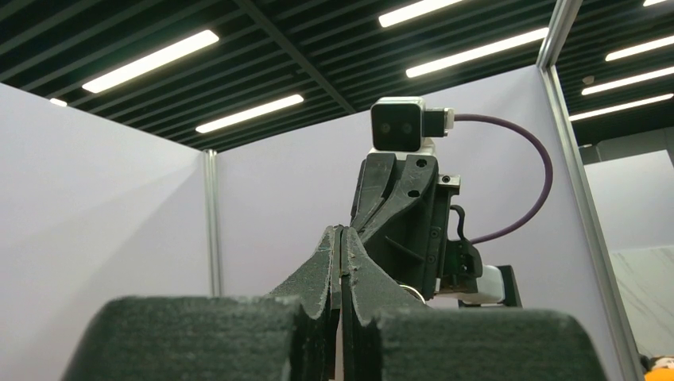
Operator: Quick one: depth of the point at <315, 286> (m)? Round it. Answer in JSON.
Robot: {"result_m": 0.08}
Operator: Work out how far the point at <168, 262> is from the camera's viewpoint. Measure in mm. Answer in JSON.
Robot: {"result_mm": 947}
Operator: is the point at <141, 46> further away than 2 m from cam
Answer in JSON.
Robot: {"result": true}
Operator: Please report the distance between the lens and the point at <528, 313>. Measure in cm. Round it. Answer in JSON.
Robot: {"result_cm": 3}
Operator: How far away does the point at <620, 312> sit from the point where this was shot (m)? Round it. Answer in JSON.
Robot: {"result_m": 0.70}
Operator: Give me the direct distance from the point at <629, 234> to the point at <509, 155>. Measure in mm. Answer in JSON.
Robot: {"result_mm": 3631}
